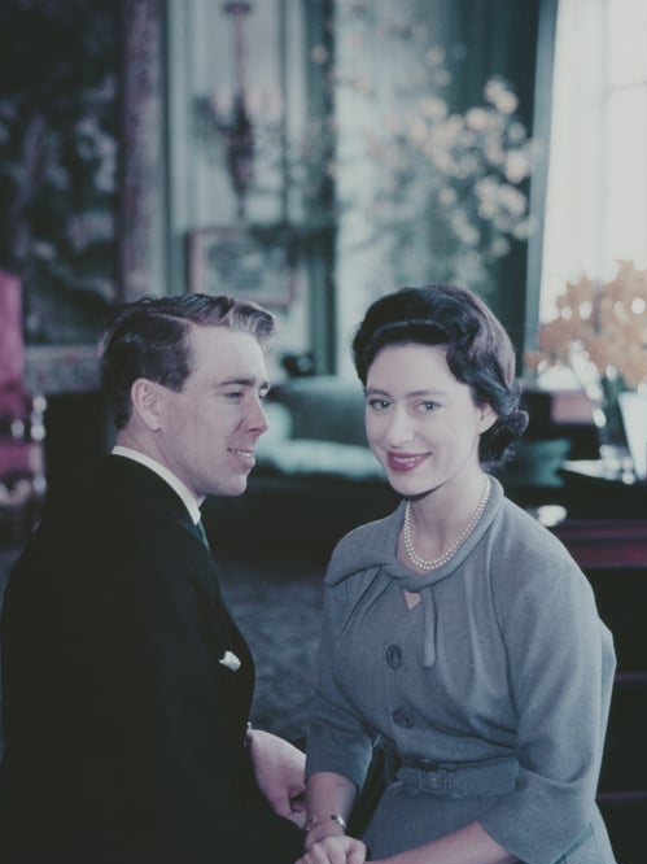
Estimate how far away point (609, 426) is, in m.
3.572
